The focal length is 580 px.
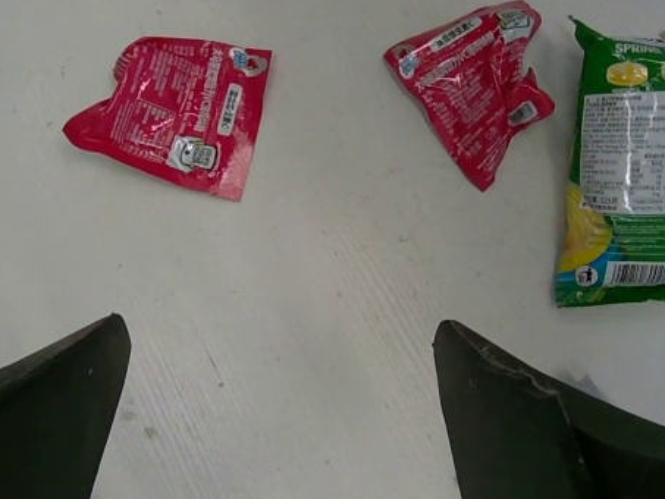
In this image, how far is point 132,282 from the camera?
325 millimetres

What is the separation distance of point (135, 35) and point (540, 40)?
0.791 ft

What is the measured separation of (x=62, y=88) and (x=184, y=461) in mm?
230

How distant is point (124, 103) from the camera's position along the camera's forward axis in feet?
1.044

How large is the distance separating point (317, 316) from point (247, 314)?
40 mm

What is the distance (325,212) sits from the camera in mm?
333

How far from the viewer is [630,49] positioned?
0.949 ft

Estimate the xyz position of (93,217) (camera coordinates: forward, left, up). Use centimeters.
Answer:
(32.9, 14.0, 1.8)

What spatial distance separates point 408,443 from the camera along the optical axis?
317 mm

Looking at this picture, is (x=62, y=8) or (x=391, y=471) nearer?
(x=391, y=471)

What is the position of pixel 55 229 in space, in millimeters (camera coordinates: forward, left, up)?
(328, 162, 12)

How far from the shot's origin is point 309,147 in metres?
0.337

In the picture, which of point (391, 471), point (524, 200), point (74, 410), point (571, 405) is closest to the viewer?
point (571, 405)

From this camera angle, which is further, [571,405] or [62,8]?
[62,8]

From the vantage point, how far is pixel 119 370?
0.467ft

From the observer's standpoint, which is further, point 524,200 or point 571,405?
point 524,200

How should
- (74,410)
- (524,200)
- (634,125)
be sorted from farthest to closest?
(524,200), (634,125), (74,410)

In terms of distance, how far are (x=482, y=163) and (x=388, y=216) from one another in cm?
6.0

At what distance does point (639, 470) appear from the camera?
6.2 cm

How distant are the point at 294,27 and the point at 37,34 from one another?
15.6 cm

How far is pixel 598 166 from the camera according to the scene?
11.95 inches

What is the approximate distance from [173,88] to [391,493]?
0.260m

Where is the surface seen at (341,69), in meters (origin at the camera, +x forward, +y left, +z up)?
(0.343, -0.005, 0.106)
